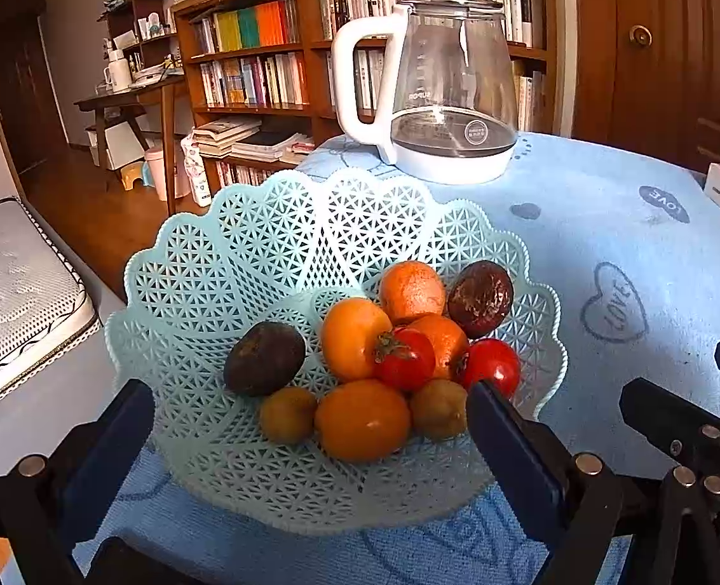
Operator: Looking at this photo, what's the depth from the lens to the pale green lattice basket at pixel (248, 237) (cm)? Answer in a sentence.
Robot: Looking through the camera, the pale green lattice basket at pixel (248, 237) is about 23.9 cm away.
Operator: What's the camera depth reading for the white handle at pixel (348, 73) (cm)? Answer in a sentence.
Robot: Seen from the camera, the white handle at pixel (348, 73) lies at a depth of 33.0 cm.
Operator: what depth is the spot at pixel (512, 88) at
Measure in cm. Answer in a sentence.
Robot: The range from the camera to the spot at pixel (512, 88) is 34.5 cm.
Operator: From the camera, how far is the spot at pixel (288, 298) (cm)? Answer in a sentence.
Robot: From the lens, the spot at pixel (288, 298) is about 24.1 cm away.
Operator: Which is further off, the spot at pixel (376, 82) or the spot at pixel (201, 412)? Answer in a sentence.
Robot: As for the spot at pixel (376, 82) and the spot at pixel (201, 412), the farther away is the spot at pixel (376, 82).
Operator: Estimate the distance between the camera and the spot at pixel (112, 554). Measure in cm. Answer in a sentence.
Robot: The range from the camera to the spot at pixel (112, 554) is 10.8 cm.
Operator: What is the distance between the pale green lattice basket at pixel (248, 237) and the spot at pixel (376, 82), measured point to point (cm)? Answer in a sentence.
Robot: The real-world distance between the pale green lattice basket at pixel (248, 237) and the spot at pixel (376, 82) is approximately 115.3 cm.
